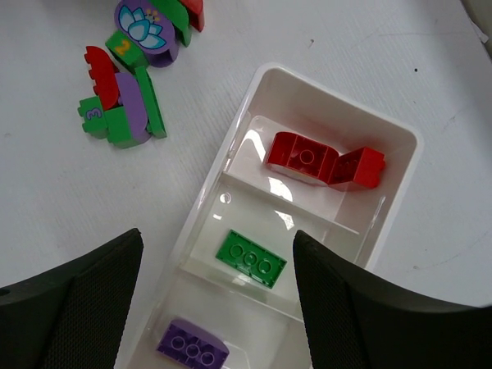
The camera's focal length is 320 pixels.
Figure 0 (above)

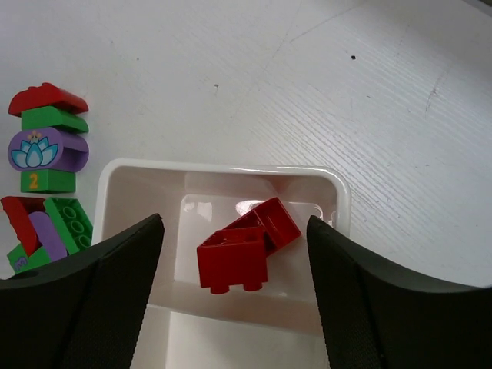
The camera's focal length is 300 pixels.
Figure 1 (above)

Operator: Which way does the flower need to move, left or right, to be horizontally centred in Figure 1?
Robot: Right.
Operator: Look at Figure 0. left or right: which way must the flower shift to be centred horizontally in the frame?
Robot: Right.
